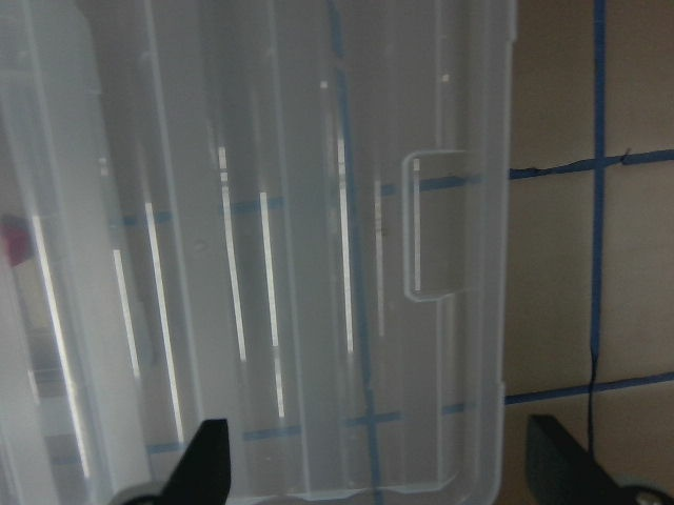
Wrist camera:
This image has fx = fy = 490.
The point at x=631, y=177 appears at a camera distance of 47.0 cm.
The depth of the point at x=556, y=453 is 12.5 cm.
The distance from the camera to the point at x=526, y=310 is 49.6 cm.
